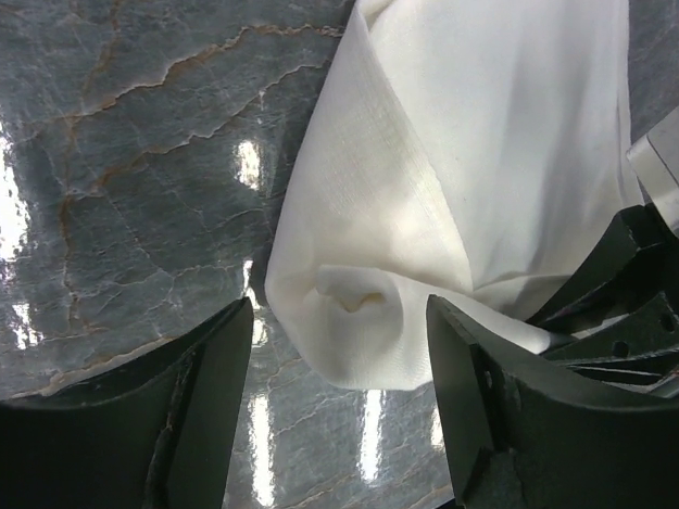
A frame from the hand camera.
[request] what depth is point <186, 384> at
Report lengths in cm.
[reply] 8.8cm.
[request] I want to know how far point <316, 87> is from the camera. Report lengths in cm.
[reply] The camera is 16.2cm from point <316, 87>.
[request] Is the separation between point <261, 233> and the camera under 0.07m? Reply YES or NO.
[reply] NO
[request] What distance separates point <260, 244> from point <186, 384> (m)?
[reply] Close to 0.089m.
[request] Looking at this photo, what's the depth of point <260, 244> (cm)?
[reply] I'd estimate 17.1cm.
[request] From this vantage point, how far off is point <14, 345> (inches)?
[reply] Point <14, 345> sits about 5.5in away.
